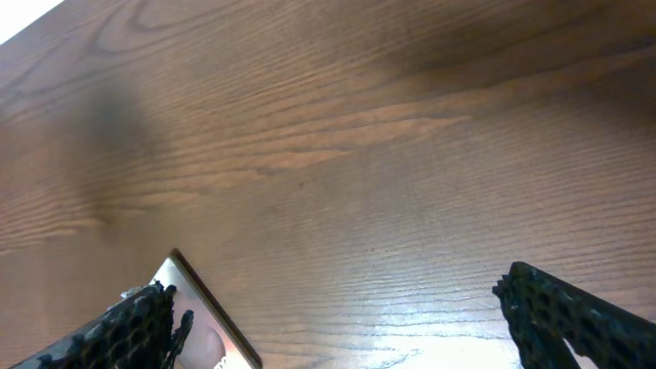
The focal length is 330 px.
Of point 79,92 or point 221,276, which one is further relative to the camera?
point 79,92

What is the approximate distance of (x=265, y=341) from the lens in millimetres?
329

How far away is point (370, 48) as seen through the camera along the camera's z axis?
306 millimetres

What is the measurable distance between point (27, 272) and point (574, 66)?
706 millimetres

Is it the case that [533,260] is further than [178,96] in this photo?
No

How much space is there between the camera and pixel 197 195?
373 millimetres

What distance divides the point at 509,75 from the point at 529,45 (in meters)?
0.03

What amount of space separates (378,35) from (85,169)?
1.379 feet

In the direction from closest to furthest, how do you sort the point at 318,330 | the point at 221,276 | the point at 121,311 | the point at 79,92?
the point at 121,311 < the point at 318,330 < the point at 221,276 < the point at 79,92

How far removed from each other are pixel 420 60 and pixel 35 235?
1.891 ft

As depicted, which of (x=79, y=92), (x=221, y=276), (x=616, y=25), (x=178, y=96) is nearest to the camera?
(x=616, y=25)

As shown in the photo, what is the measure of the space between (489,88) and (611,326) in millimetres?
243

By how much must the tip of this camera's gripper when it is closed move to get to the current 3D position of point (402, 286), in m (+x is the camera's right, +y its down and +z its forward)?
(0.066, 0.053, 0.188)

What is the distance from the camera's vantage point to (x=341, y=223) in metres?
0.31

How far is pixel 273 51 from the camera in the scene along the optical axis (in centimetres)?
34.6

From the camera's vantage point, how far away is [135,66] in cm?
42.4

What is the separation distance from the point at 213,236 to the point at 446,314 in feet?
0.80

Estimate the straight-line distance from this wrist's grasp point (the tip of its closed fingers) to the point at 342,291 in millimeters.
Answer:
218

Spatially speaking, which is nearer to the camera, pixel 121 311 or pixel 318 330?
pixel 121 311

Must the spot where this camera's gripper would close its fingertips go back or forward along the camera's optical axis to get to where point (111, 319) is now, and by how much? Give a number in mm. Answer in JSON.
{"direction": "back", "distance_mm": 21}

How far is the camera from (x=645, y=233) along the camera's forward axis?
0.22m

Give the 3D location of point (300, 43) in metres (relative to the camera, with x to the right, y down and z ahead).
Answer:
(-0.024, -0.140, 0.334)

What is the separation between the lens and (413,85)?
29.0 cm

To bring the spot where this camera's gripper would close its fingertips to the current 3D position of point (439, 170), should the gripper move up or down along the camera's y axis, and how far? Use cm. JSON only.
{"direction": "up", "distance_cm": 4.5}

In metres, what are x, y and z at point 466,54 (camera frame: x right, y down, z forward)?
(0.118, -0.106, 0.275)

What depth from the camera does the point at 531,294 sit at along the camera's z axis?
0.08 metres

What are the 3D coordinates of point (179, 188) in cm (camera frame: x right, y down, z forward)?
(-16.8, 0.6, 38.4)
